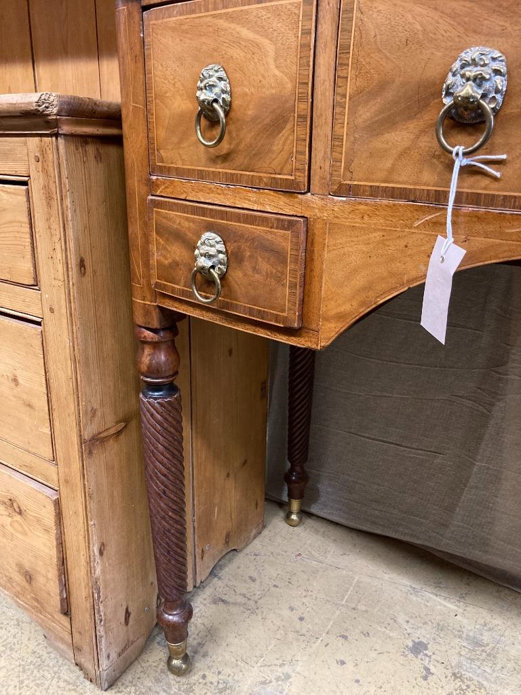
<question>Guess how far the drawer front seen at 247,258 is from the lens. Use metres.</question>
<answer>The camera is 0.87 m from the drawer front seen at 247,258.</answer>
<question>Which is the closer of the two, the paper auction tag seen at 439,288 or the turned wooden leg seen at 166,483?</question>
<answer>The paper auction tag is the nearer one.</answer>
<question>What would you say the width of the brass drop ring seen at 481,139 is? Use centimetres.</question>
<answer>I'd estimate 5 cm.</answer>
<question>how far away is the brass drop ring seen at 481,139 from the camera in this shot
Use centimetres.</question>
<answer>Depth: 71 cm.</answer>
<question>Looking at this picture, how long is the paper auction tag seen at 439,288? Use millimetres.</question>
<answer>around 86 mm</answer>
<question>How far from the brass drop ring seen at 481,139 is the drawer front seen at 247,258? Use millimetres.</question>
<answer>About 266 mm.</answer>
